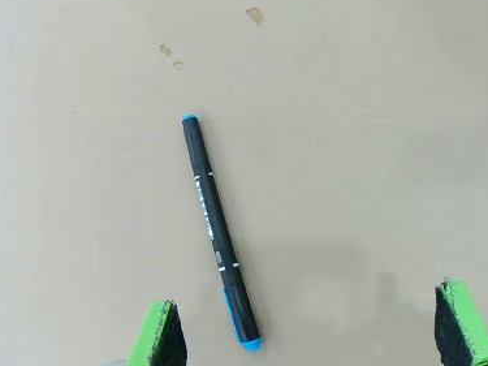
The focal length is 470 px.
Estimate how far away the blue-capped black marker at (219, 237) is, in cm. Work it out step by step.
Real span ≈ 13.0 cm
Edges: (185, 116), (252, 349)
Apparent span = sqrt((252 - 185)^2 + (349 - 116)^2) = 242 px
Distance from the camera = focal length * real span / apparent span = 470 * 13.0 / 242 = 25.2 cm
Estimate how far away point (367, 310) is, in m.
0.236
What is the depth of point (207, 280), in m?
0.251
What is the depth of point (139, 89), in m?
0.270
